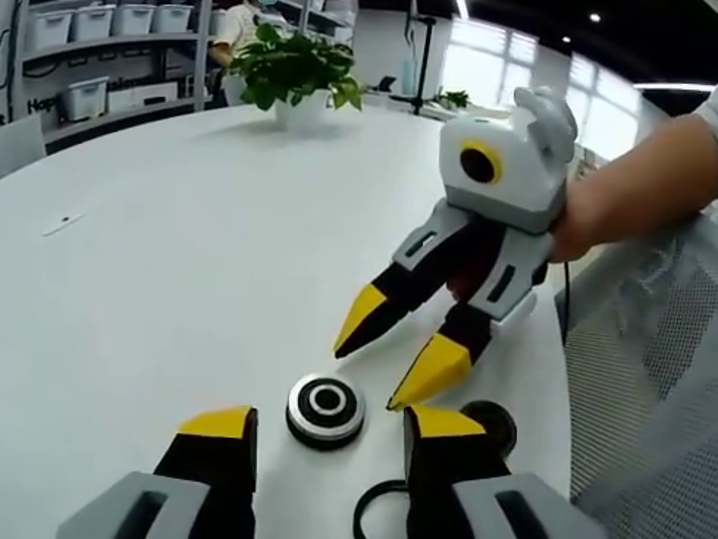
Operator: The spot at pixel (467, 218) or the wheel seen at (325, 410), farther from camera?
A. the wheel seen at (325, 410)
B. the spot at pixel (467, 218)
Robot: B.
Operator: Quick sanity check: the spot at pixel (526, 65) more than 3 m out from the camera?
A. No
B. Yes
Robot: B.
